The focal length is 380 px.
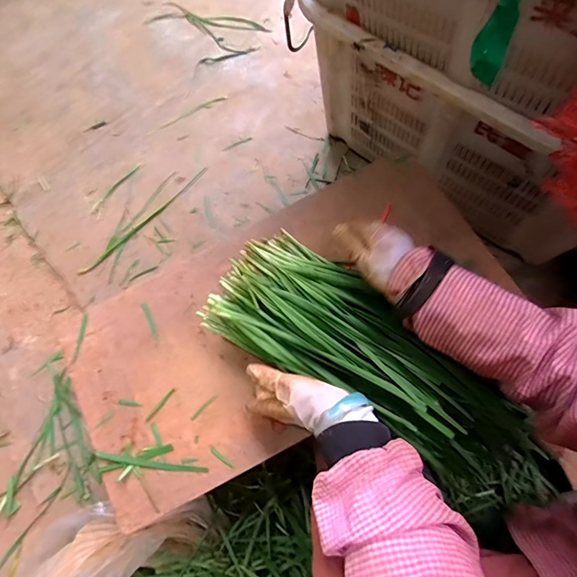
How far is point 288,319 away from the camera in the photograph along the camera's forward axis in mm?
431

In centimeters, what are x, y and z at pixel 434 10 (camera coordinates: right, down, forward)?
(18.2, -34.6, 47.8)

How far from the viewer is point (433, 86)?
21.57 inches

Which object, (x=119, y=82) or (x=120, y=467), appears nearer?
(x=120, y=467)

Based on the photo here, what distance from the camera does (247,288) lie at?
1.447 feet

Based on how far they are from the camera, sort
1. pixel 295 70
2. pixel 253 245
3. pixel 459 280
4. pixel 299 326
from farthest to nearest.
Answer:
pixel 295 70, pixel 253 245, pixel 299 326, pixel 459 280

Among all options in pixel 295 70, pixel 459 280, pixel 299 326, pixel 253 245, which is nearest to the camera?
pixel 459 280

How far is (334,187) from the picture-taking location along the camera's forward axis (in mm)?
571

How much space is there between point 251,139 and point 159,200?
27.0 cm

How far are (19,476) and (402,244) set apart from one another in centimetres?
80.7

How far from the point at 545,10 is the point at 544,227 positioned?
357mm

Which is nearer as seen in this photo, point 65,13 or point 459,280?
point 459,280

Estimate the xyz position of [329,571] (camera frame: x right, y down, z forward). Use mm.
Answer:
(35, 244, 329)

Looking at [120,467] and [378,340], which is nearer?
[378,340]

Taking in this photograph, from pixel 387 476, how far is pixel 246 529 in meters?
0.458

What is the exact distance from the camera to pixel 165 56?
1003 millimetres

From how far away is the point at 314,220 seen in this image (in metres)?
0.572

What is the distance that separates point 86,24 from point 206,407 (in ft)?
3.630

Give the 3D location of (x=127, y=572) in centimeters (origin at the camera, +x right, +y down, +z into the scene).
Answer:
(-24.8, 43.6, 58.8)

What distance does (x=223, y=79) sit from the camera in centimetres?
97.0

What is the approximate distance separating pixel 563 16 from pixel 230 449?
23.58 inches

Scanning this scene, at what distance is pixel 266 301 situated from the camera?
435mm

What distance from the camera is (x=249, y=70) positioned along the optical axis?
0.976 m
